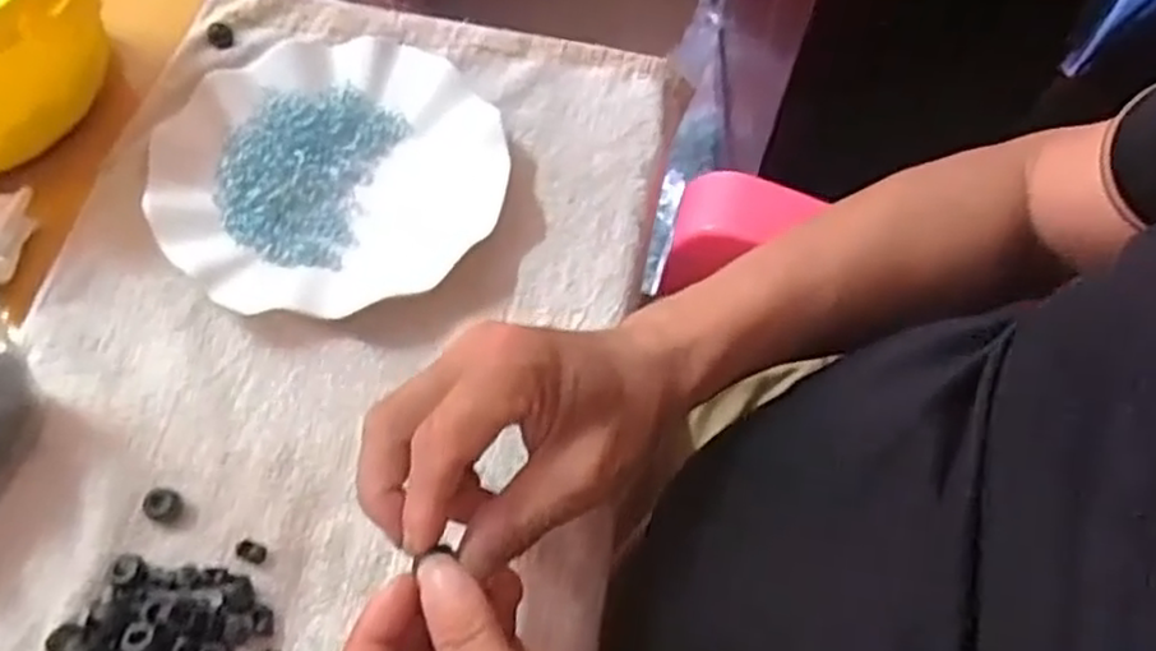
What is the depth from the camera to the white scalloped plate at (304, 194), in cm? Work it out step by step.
Edges: (147, 173), (510, 173)
Actual size across the view ≈ 19.7 cm
Apparent size = 510 - 147 = 363 px
Focal length ≈ 890 px
Depth = focal length × actual size / apparent size = 890 × 19.7 / 363 = 48.3 cm
